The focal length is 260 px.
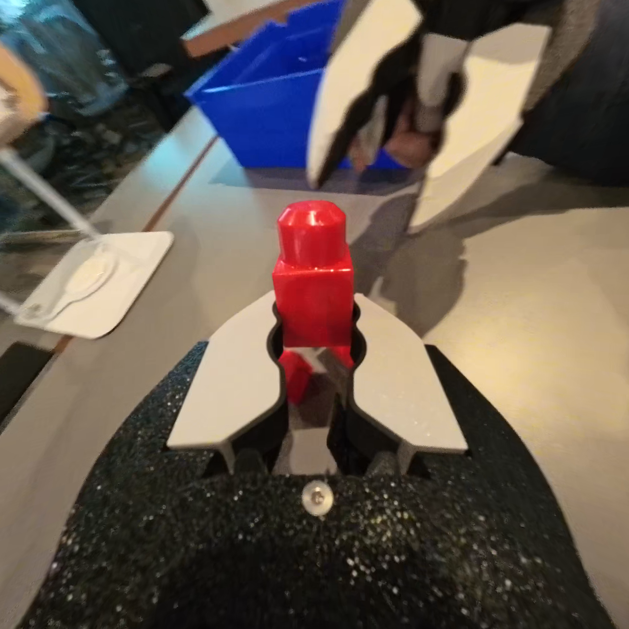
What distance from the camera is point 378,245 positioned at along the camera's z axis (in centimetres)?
25.1

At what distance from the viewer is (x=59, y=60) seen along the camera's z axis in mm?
2344

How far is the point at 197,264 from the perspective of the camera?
0.321 m

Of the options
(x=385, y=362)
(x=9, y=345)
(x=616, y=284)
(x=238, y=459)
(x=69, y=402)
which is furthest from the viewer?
(x=9, y=345)

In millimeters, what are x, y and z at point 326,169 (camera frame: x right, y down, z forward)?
(5, -66, 120)

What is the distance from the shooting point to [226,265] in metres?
0.304

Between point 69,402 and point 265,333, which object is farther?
point 69,402

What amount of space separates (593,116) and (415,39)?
15.9 centimetres

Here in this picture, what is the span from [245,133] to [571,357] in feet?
1.320

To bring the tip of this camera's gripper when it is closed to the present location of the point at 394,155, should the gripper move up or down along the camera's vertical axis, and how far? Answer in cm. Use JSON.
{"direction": "up", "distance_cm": 10.4}

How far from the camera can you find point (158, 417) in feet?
0.222

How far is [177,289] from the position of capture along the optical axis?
30.8 centimetres

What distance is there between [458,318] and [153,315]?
0.306m

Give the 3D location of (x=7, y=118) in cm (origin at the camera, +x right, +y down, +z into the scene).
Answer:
(-31.6, -20.2, 27.2)

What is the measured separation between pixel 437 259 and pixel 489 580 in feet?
0.713

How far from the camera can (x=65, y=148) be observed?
232.8cm

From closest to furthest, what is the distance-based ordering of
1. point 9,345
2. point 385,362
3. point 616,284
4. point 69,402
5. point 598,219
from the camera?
point 385,362 → point 616,284 → point 598,219 → point 69,402 → point 9,345

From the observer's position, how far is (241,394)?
0.244ft

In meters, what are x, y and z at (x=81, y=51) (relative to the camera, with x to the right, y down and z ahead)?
(-2.142, -2.416, 2.425)

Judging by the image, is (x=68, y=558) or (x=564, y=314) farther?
(x=564, y=314)

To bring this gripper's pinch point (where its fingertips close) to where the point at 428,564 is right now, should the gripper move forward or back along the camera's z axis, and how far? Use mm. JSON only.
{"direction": "back", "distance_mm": 102}

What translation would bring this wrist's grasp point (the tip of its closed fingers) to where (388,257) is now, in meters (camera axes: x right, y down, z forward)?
(0.066, -0.042, 0.097)

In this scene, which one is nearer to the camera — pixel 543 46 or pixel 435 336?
pixel 543 46

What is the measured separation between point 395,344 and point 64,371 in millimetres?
371

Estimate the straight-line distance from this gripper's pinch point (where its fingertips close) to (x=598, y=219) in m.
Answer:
0.229

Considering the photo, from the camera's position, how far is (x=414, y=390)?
2.99 inches

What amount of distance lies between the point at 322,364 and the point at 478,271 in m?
0.143
